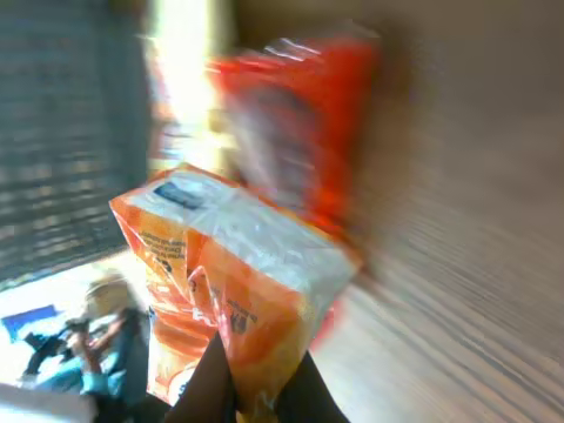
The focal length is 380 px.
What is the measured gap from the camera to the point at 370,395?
223mm

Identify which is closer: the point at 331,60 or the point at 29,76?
the point at 331,60

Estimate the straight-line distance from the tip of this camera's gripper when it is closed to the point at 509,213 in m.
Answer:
0.106

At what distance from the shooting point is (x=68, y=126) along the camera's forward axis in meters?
0.454

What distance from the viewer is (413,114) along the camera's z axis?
0.552 feet

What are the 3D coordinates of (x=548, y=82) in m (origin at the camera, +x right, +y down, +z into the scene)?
(0.084, -0.041, 0.125)

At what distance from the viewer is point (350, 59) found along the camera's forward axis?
0.554ft

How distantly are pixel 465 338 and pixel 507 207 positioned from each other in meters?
0.060

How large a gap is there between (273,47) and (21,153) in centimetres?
35.8

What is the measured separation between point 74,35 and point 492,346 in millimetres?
500

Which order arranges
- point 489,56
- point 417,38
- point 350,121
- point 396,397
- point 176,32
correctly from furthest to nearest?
point 176,32 → point 396,397 → point 350,121 → point 417,38 → point 489,56

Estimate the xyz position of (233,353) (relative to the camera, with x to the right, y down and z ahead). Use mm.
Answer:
(-9, 25, 68)

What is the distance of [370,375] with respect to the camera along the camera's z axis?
22.0cm

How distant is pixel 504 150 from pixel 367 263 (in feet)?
0.296

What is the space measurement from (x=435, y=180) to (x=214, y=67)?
0.148 metres

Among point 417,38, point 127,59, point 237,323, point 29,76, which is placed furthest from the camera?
point 127,59

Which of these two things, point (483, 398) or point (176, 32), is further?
point (176, 32)

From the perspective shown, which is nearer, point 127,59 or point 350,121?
point 350,121

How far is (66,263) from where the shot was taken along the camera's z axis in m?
0.505

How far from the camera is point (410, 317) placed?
18.9 centimetres

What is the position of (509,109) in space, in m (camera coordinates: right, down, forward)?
(0.078, -0.035, 0.136)

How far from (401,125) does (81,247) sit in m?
0.481

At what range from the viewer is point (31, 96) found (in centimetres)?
41.9

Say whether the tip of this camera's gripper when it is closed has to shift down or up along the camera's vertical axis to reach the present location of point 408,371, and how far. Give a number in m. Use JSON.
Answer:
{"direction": "down", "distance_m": 0.046}

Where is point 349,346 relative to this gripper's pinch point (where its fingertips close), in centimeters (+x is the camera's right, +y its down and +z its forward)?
(4.7, 4.6, 13.8)

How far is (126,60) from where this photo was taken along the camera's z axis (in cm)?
47.6

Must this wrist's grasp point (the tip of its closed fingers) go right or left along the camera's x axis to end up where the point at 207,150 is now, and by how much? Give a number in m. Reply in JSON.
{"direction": "left", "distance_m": 0.045}
